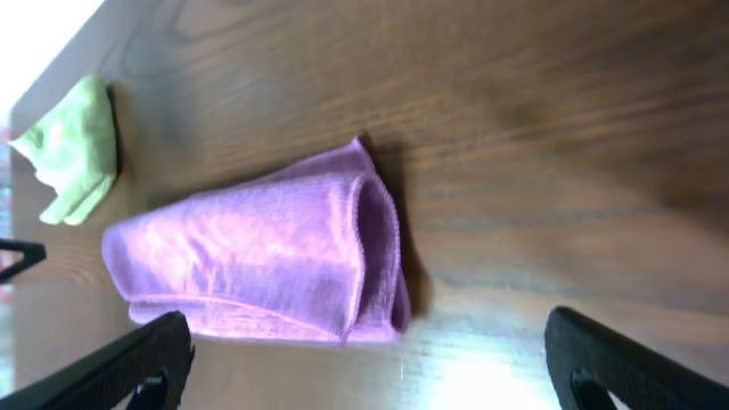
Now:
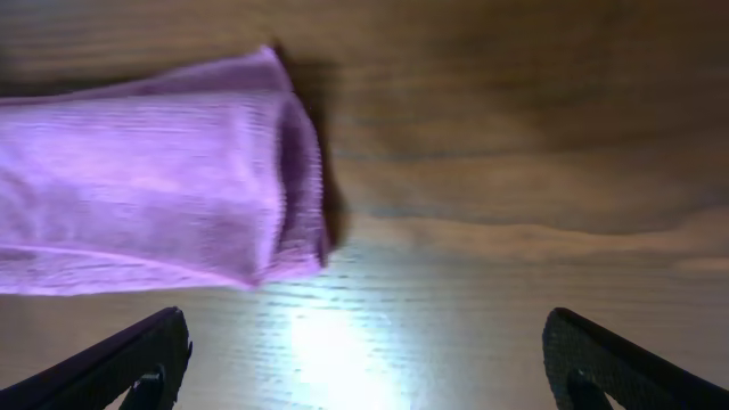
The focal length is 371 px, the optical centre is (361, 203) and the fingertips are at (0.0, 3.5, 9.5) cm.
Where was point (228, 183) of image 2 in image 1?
[327, 246]
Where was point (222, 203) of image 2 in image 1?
[324, 264]
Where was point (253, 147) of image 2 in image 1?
[341, 214]
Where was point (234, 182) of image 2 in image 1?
[331, 245]
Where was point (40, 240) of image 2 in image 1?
[210, 293]
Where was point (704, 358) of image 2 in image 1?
out of view
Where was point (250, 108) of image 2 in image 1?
[338, 182]
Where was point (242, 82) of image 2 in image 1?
[339, 166]
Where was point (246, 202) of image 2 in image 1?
[340, 262]
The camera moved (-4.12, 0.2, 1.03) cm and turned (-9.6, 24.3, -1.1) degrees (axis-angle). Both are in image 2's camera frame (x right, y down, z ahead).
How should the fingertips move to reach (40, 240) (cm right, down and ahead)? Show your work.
Same point in image 1: (210, 293)
Lens distortion: small
With the camera's turn undone = (210, 293) rotated by (9.6, -24.3, 1.1) degrees = (-21, 242)
Parallax in x = -21 - 40 = -61 px
Pixels from centre = -21 - 361 = -382 px
Depth = (focal length * move right - pixels from centre * move ahead) / parallax = (371 * (-4.12) - (-382) * 1.03) / (-61) = (-1528.52 - (-393.46)) / (-61) = -1135.06 / (-61) = 18.6 cm
Right of the camera: about -16.3 cm
Down from the camera: about 1.9 cm
Offset = (right, down, depth) - fingertips = (-16.3, 1.9, 18.6) - (0.0, 3.5, 9.5) = (-16.3, -1.6, 9.1) cm
Between the fingers? no
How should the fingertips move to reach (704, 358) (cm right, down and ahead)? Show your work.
Same point in image 1: out of view, so can't triangulate
Depth by eye: about 14.7 cm
Right of the camera = (x - centre x) * depth / focal length = (704 - 361) * 14.7 / 371 = 13.6 cm
Down from the camera = (y - centre y) * depth / focal length = (358 - 203) * 14.7 / 371 = 6.1 cm
Offset = (right, down, depth) - fingertips = (13.6, 6.1, 14.7) - (0.0, 3.5, 9.5) = (13.6, 2.6, 5.2) cm
Between the fingers? no
